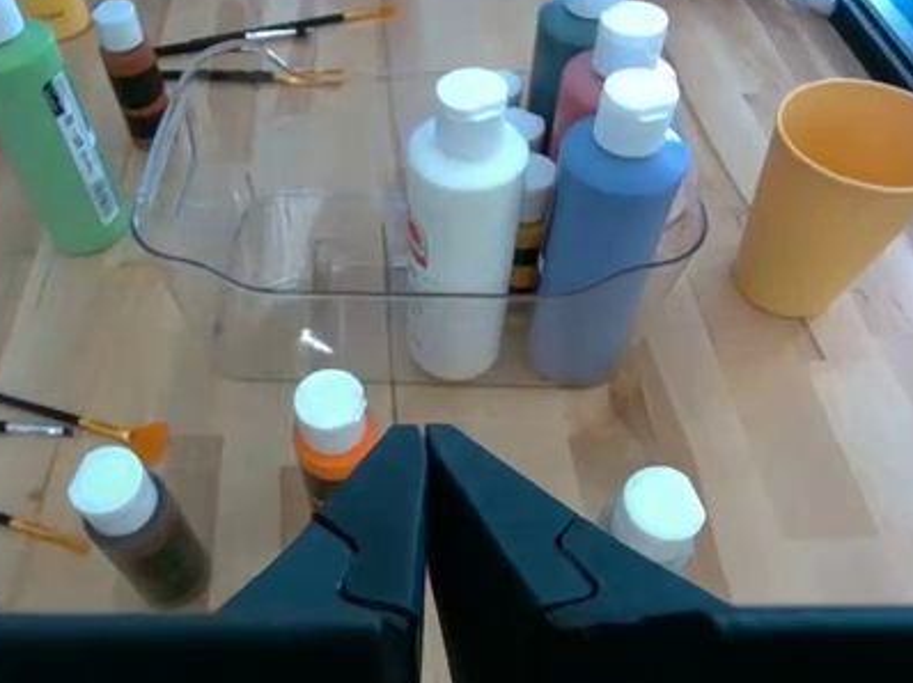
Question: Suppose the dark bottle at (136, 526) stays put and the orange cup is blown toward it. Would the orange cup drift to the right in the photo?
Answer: No

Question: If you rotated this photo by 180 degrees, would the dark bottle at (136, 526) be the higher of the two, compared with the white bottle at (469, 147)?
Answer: Yes

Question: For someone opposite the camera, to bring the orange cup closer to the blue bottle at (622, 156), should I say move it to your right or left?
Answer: Right

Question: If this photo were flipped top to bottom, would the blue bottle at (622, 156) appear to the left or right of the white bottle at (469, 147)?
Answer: Right

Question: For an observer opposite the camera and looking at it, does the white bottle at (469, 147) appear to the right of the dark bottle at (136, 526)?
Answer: No

